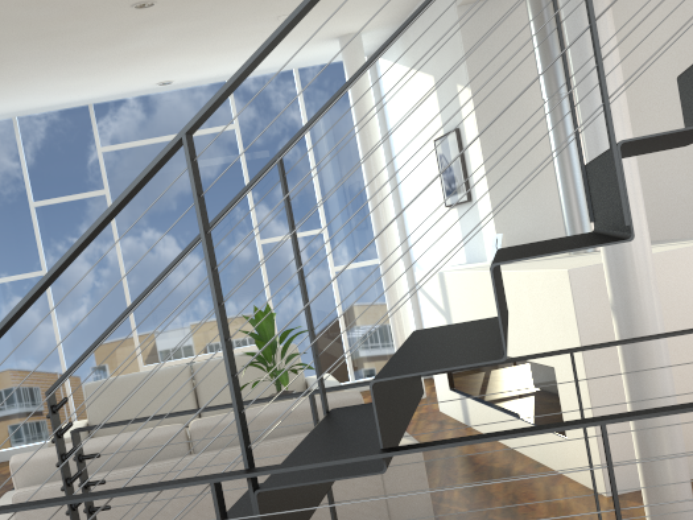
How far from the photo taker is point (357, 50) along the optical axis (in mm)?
7610

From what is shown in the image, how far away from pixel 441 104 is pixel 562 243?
458 centimetres

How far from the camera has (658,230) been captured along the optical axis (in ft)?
20.2

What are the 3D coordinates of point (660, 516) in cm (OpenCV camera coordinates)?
(96, 79, 359)

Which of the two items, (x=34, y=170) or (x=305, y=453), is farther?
(x=34, y=170)

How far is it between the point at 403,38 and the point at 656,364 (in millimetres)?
4427

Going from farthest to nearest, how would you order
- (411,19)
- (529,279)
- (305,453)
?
(529,279)
(411,19)
(305,453)

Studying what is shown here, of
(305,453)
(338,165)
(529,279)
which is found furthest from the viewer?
(338,165)

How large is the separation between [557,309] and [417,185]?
3.57 metres

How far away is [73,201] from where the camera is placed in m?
8.38

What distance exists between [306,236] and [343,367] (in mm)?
1003

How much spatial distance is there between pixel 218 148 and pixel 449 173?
2.23 meters

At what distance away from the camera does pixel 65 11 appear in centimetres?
554

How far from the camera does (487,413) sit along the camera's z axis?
230 inches

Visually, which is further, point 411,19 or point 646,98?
point 646,98

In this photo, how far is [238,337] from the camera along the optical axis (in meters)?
8.53

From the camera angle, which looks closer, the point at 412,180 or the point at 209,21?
the point at 209,21

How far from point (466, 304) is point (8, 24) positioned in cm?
260

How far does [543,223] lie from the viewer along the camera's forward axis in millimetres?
6236

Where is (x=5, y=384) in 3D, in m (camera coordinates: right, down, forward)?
(-2.45, 0.90, 8.29)

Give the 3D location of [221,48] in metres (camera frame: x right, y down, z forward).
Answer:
(-0.77, -1.30, 7.23)

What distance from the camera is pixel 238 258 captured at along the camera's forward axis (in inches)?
336

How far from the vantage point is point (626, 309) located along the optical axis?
11.7 feet
